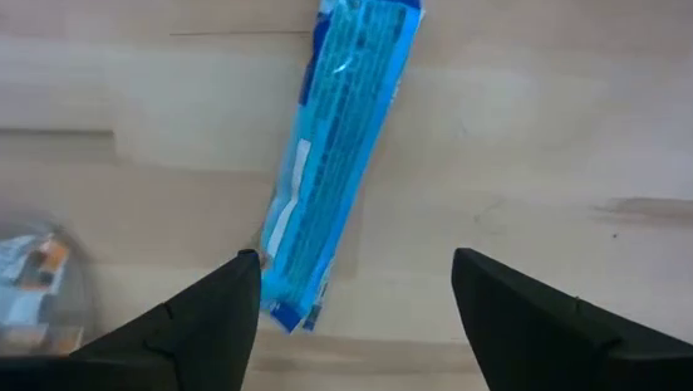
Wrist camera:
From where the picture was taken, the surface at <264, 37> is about 0.142 meters away.
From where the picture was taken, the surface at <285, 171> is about 0.147 meters away.
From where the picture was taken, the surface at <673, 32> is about 0.146 meters away.
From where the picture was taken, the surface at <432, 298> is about 0.178 meters away.
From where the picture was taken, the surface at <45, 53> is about 0.140 meters away.
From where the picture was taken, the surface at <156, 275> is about 0.170 meters away.
